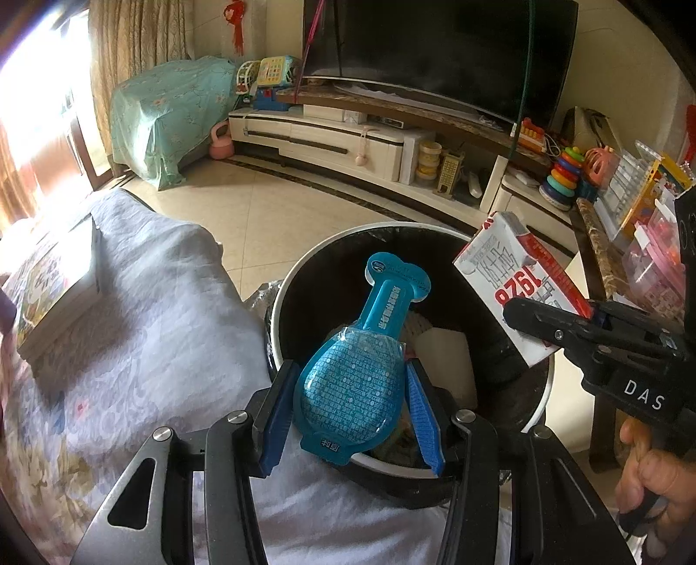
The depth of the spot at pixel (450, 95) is 81.9 centimetres.
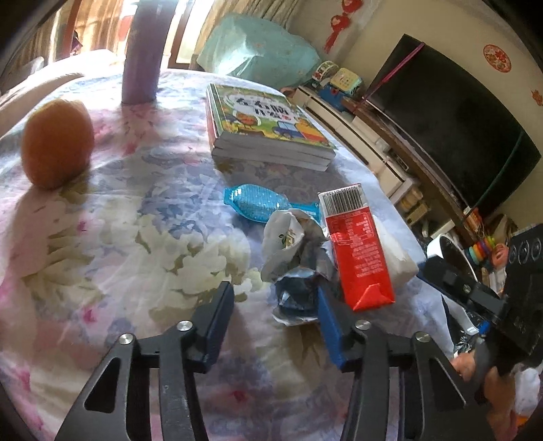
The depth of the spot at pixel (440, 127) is 88.8 centimetres.
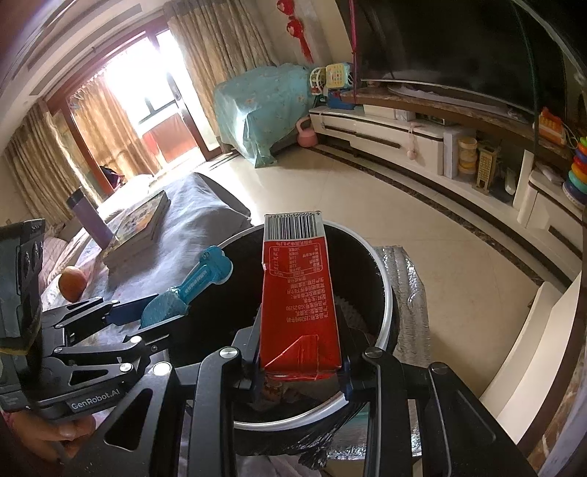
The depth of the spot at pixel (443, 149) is 76.4 centimetres.
